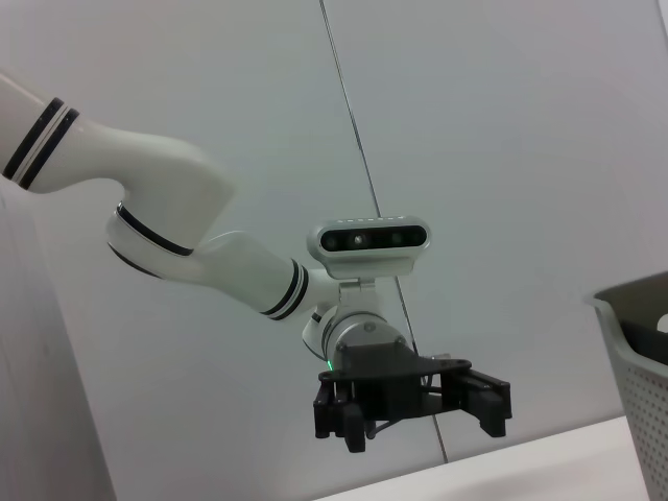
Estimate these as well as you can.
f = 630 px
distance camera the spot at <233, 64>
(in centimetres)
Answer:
74.9 centimetres
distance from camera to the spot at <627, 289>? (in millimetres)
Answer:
547 millimetres
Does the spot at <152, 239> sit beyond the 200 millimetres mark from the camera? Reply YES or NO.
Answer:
YES
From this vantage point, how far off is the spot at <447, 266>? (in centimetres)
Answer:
75.3 centimetres
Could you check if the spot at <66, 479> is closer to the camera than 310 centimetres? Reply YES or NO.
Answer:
YES
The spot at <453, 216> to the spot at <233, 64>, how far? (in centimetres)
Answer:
31.7 centimetres
